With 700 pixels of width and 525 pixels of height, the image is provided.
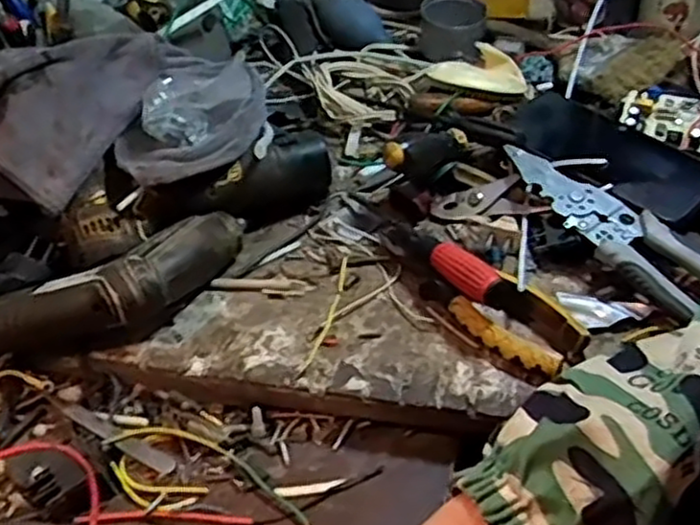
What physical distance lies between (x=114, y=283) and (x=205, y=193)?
113mm

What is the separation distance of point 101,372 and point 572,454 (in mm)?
319

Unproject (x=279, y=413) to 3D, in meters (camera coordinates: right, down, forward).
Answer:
(-0.043, 0.094, 0.479)

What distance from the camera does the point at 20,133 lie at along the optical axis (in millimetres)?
544

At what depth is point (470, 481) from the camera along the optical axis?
11.88 inches

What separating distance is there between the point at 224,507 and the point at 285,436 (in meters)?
0.054

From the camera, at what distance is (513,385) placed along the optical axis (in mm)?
445

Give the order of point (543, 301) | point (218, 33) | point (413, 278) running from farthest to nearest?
1. point (218, 33)
2. point (413, 278)
3. point (543, 301)

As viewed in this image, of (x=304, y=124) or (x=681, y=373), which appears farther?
(x=304, y=124)

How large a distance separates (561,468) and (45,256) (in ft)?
1.285

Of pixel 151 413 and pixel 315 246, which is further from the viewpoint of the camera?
pixel 315 246

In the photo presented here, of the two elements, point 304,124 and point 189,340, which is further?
point 304,124

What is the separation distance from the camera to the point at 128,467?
18.07 inches

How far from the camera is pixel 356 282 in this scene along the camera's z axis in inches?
20.48

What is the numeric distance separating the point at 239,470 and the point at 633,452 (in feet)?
0.812

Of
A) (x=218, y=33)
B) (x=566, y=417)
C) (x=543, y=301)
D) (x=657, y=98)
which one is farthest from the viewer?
(x=218, y=33)

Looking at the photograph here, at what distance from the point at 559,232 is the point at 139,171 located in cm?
28.8

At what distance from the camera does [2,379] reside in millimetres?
501

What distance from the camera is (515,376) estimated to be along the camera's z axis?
0.451 meters

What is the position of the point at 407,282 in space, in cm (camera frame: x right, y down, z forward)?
(4.0, 1.3, 51.7)

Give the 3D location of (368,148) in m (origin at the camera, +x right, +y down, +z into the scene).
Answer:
(0.017, -0.100, 0.654)

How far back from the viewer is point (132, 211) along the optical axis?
528mm

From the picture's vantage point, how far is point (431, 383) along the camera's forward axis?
0.451m
